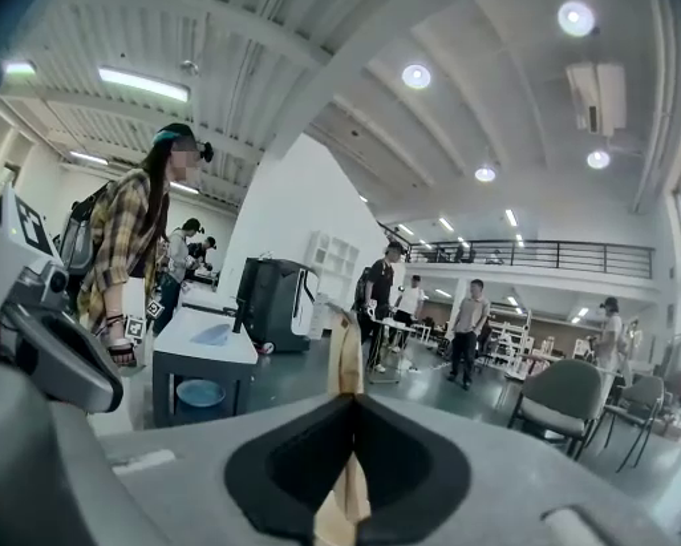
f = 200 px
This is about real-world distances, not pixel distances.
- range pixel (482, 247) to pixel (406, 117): 454cm
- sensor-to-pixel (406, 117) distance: 498cm
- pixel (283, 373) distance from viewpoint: 172cm
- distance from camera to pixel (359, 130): 585cm
